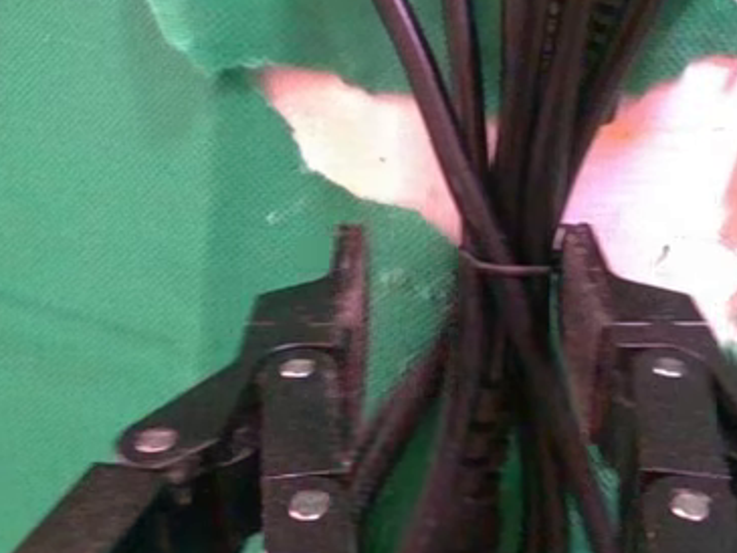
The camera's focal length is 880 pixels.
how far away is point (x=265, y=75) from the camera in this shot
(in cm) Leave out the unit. 18.4
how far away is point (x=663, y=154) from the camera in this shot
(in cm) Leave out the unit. 16.0
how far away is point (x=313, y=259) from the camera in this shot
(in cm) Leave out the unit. 19.2
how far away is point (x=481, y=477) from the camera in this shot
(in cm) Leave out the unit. 15.9
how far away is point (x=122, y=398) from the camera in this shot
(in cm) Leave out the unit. 21.3
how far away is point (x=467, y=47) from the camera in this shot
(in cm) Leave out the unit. 14.5
